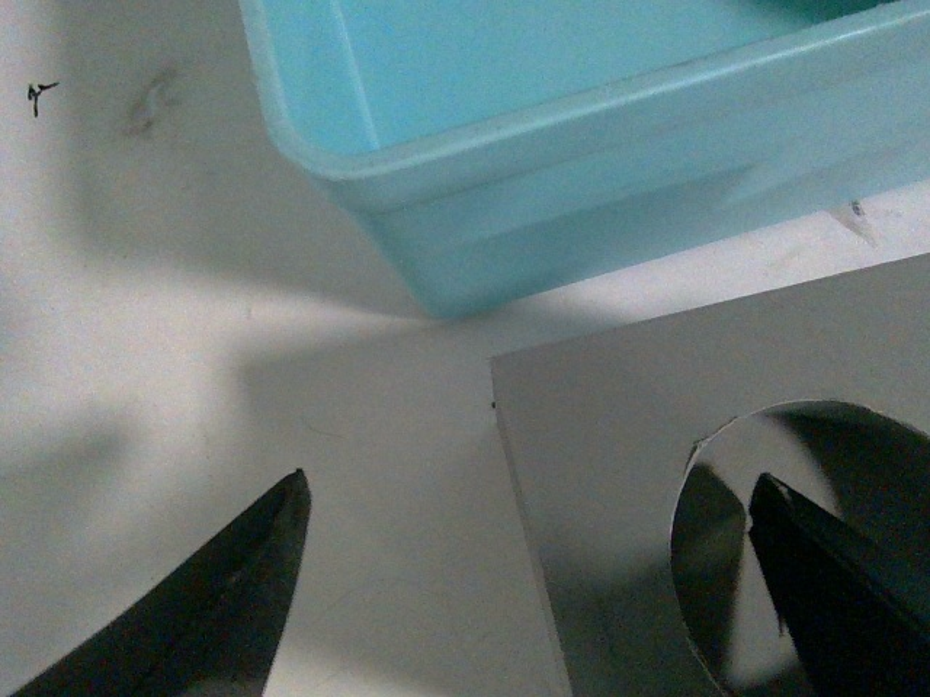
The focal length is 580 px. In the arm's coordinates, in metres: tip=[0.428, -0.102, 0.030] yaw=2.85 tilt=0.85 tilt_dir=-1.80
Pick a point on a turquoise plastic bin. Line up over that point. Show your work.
Turquoise plastic bin: at (518, 145)
Where the gripper would land: (515, 479)
Error right in the image ≈ 0.000 m
Error up in the image ≈ 0.046 m
Image right, in the arm's axes = (cos(yaw), sin(yaw)) = (cos(2.85), sin(2.85)) = (-0.958, 0.287)
Image up, in the arm's axes = (-sin(yaw), cos(yaw)) = (-0.287, -0.958)
Move = error right * image right + error up * image up = 0.000 * (-0.958, 0.287) + 0.046 * (-0.287, -0.958) = (-0.013, -0.044) m
Target = tip + move = (0.428, -0.102) + (-0.013, -0.044) = (0.415, -0.146) m
Distance to move = sqrt((-0.013)^2 + (-0.044)^2) = 0.046 m
Lined up already (within 0.02 m)? 0.046 >= 0.02, so no
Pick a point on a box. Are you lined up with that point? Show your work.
Box: at (641, 429)
Where the gripper would land: (515, 479)
Error right in the image ≈ 0.021 m
Error up in the image ≈ 0.007 m
Image right, in the arm's axes = (cos(yaw), sin(yaw)) = (cos(2.85), sin(2.85)) = (-0.958, 0.287)
Image up, in the arm's axes = (-sin(yaw), cos(yaw)) = (-0.287, -0.958)
Move = error right * image right + error up * image up = 0.021 * (-0.958, 0.287) + 0.007 * (-0.287, -0.958) = (-0.022, -0.001) m
Target = tip + move = (0.428, -0.102) + (-0.022, -0.001) = (0.406, -0.103) m
Distance to move = sqrt((-0.022)^2 + (-0.001)^2) = 0.022 m
Lined up (within 0.02 m)? 0.022 >= 0.02, so no
